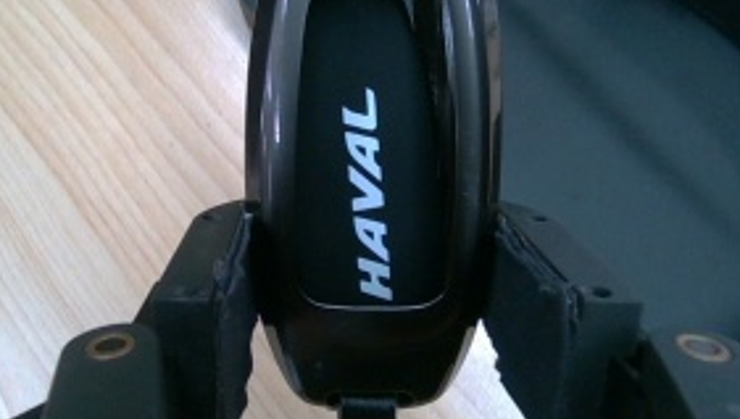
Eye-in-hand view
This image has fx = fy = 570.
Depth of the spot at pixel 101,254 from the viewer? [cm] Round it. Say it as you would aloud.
twenty-three centimetres
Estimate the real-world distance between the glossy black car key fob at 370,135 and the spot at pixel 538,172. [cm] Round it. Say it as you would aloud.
sixteen centimetres
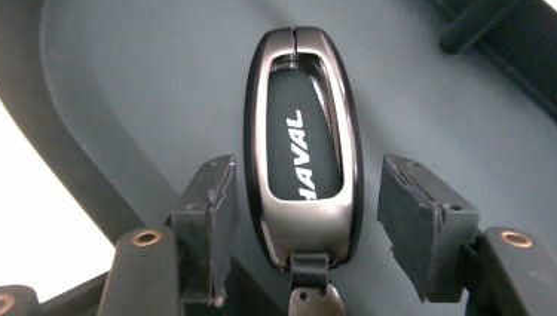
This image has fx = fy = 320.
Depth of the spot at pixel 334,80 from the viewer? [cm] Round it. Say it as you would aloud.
ten centimetres
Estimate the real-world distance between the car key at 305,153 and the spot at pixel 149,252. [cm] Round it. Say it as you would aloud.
five centimetres
